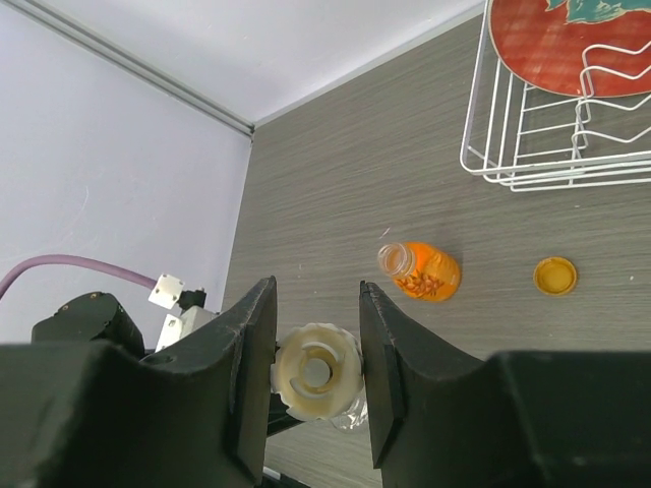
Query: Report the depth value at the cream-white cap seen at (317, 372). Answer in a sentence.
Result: The camera is 5.1 inches from the cream-white cap seen at (317, 372).
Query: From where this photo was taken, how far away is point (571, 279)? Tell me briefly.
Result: Somewhere near 16.0 inches.
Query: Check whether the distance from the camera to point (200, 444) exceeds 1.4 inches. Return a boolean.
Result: true
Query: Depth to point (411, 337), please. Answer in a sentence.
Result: It's 3.6 inches away.
